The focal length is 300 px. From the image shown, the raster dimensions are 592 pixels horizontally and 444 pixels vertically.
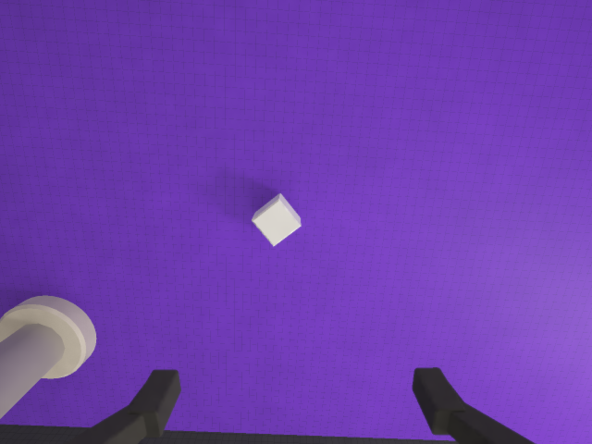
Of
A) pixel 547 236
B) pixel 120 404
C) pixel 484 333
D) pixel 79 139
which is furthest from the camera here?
pixel 120 404

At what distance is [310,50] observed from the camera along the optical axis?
0.839 ft

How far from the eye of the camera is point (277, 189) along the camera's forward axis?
28.7 centimetres

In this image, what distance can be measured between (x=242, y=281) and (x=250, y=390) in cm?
14.0

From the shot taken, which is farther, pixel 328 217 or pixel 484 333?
pixel 484 333

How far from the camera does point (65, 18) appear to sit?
0.812 feet

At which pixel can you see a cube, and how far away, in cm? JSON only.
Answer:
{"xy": [277, 219], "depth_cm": 26.3}

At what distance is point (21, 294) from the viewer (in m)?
0.315

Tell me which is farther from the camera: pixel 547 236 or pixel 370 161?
pixel 547 236

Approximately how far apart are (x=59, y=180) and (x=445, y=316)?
0.412 m

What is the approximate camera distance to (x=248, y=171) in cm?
28.3

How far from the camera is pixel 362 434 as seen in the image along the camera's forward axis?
370mm

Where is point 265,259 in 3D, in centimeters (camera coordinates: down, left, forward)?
(3.8, 3.2, 30.7)

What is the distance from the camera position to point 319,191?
11.35 inches

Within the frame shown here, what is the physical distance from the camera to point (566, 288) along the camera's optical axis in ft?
1.045

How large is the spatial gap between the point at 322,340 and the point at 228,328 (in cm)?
10.4

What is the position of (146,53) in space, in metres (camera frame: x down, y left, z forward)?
(-0.143, 0.127, 0.255)

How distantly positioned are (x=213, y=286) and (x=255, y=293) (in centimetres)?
4.5
